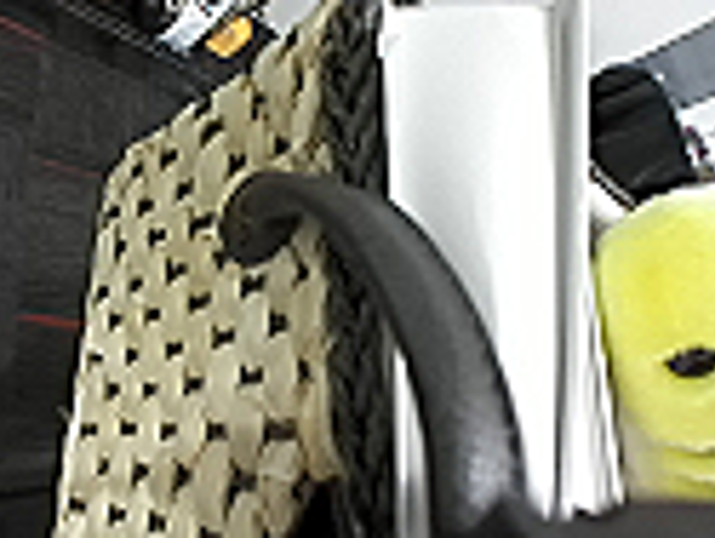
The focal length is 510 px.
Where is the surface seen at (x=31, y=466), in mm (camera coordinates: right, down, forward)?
(-526, 319, 784)

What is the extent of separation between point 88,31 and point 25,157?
390 mm

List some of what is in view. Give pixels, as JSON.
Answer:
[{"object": "dark loop handle", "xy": [426, 329]}, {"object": "basket", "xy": [208, 329]}, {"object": "yellow plush", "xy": [712, 346]}]

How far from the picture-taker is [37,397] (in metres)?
0.82

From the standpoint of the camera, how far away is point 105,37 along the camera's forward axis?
3.852 feet

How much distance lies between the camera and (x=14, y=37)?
3.249 ft

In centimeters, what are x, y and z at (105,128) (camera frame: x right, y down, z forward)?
(-54.9, -30.6, 109.1)

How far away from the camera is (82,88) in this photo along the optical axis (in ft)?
3.54

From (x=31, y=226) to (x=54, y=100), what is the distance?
292mm

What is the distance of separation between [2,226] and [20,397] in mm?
302

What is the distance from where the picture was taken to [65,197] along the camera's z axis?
97.0 cm

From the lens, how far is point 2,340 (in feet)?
2.64

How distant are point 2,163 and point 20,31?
0.31 meters

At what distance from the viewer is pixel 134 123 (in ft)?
3.80

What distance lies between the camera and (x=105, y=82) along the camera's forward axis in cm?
113.0
